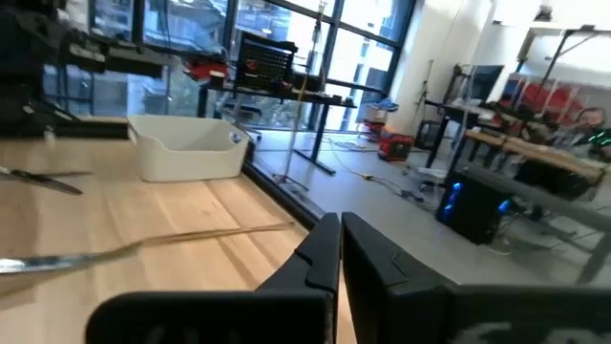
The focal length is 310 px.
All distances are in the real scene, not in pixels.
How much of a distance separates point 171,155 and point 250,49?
6.696 ft

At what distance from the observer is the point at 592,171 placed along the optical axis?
2343 mm

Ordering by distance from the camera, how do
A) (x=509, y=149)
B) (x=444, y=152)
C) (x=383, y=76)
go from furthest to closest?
(x=383, y=76) > (x=444, y=152) > (x=509, y=149)

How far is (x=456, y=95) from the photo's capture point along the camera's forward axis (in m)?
3.576

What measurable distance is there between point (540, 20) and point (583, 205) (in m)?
2.233

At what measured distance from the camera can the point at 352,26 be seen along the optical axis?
14.665ft

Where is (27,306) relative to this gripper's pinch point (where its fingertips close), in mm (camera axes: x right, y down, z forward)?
(-251, 95, 150)

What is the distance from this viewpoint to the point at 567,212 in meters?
2.363

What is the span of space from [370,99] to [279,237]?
5295mm

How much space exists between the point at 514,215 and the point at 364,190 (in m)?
1.379

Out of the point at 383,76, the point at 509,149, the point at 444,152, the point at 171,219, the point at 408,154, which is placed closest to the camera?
the point at 171,219

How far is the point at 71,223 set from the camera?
37.1 cm

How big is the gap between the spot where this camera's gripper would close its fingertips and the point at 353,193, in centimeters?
302.4

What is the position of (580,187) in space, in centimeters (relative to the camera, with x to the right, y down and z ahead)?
(221.2, 12.7, 250.7)

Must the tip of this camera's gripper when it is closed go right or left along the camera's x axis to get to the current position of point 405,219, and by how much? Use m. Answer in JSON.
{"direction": "right", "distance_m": 0.839}

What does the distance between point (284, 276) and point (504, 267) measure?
2.834 m

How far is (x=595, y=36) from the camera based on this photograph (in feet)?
9.740

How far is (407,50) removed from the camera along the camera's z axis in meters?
4.939

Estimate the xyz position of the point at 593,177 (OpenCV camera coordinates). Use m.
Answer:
(2.173, 0.039, 2.356)

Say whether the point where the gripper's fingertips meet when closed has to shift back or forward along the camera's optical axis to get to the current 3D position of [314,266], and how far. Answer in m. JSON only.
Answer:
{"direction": "back", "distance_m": 0.043}

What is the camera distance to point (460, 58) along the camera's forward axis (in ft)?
15.560

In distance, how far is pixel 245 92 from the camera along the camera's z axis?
2469mm

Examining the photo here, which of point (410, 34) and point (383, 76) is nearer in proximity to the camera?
point (410, 34)

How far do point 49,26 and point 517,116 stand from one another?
356.0 centimetres

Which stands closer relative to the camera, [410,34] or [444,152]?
[444,152]

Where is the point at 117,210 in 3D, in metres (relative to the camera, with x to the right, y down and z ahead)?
(-0.262, 0.052, 0.417)

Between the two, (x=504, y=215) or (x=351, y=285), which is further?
(x=504, y=215)
